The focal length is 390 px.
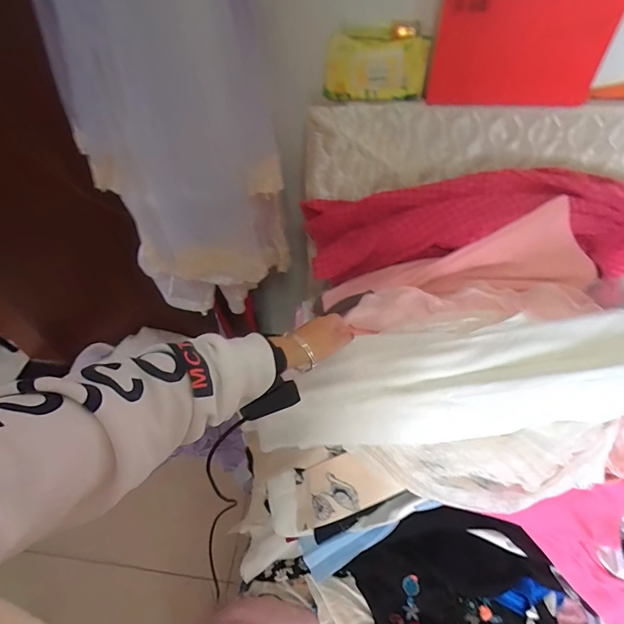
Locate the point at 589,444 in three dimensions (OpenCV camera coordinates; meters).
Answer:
(0.393, 0.187, 0.555)

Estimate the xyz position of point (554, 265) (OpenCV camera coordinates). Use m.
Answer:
(0.451, -0.086, 0.728)

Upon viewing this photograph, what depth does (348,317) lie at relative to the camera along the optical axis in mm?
681

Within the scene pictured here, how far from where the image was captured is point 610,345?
541mm

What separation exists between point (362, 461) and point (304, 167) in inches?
25.50

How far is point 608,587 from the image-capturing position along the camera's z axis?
579 mm

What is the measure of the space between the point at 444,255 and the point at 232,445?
94.1 centimetres

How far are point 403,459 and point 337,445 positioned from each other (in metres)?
0.097

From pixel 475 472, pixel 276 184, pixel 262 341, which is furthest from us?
pixel 276 184

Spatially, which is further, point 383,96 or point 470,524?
point 383,96

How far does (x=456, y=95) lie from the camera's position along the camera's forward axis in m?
0.796

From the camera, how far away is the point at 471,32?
2.242ft

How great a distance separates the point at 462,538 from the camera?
0.600m

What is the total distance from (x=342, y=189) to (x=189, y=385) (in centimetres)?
64.5

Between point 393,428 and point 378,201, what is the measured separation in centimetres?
44.4

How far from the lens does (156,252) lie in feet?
2.859

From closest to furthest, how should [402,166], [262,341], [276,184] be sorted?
[262,341] < [276,184] < [402,166]

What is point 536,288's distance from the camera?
2.233 feet

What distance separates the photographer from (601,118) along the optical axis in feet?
2.476

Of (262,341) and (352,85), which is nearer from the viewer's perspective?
(262,341)

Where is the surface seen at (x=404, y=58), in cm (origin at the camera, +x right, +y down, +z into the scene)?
(16.9, -46.2, 71.6)

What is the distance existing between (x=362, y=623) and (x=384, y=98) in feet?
2.996

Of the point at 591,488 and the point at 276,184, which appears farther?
the point at 276,184
